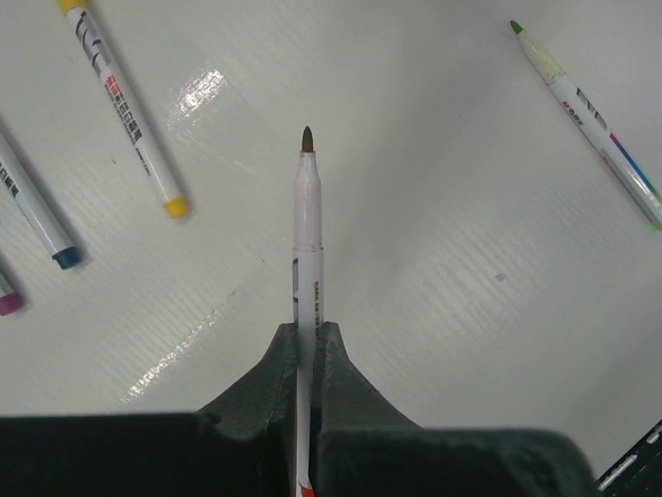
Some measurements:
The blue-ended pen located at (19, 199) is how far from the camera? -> 19.7 cm
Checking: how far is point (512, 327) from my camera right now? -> 22.6 cm
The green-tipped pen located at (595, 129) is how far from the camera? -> 21.6 cm
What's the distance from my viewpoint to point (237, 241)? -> 21.3 cm
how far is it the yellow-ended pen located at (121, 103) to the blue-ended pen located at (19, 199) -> 6.3 cm
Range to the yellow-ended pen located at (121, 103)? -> 19.7 cm
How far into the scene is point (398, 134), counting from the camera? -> 21.6 cm
